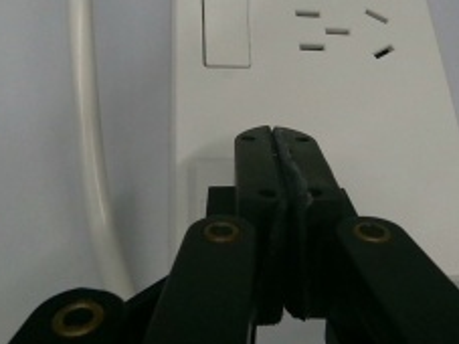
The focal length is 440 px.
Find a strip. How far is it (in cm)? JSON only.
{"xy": [389, 132], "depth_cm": 12.5}
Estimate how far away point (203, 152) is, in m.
0.111
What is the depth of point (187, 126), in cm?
11.8
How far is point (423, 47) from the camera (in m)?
0.138
